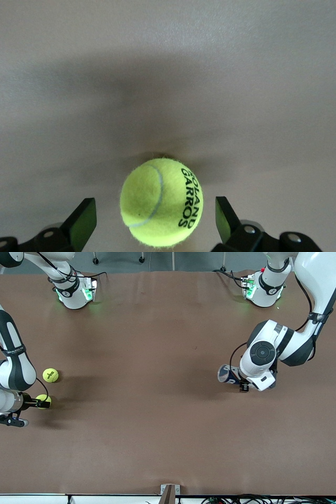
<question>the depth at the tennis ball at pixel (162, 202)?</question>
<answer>5.6 in</answer>
